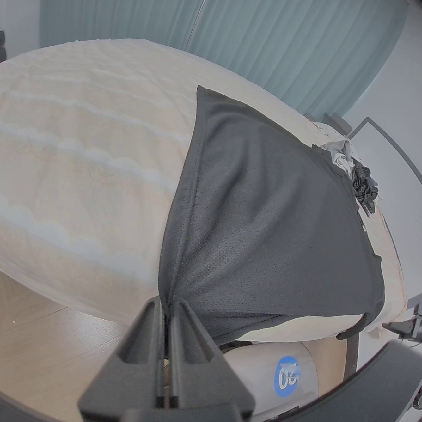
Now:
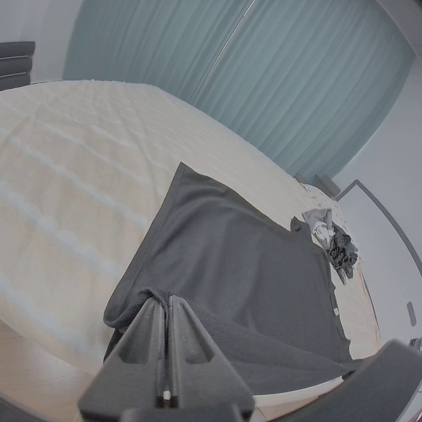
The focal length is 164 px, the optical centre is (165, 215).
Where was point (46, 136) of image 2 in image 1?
[47, 83]
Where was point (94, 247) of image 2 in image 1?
[130, 159]
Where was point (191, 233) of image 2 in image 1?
[229, 144]
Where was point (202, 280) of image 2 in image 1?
[255, 185]
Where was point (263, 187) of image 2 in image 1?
[279, 118]
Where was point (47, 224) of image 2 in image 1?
[70, 146]
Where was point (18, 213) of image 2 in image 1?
[32, 143]
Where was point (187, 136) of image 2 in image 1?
[192, 73]
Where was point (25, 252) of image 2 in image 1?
[47, 176]
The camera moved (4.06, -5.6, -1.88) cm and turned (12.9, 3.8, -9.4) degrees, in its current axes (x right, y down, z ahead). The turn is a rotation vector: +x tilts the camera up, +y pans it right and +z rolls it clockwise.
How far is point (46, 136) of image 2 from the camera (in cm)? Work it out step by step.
In image 1: (47, 83)
Lens distortion: too large to triangulate
Depth ~ 23.4 cm
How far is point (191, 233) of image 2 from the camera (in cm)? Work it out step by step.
In image 1: (229, 144)
Lens distortion: too large to triangulate
Depth ~ 22.5 cm
